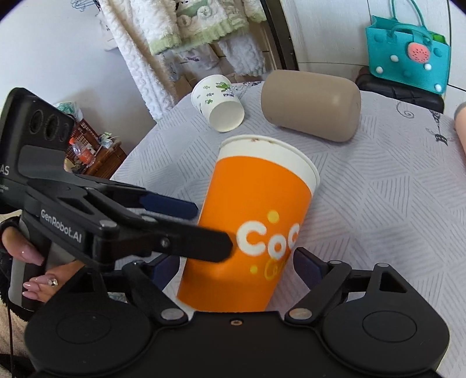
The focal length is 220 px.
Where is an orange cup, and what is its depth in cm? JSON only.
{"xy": [264, 183], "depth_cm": 13.7}
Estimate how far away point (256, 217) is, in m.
0.136
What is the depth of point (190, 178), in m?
0.277
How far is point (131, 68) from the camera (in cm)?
72.0
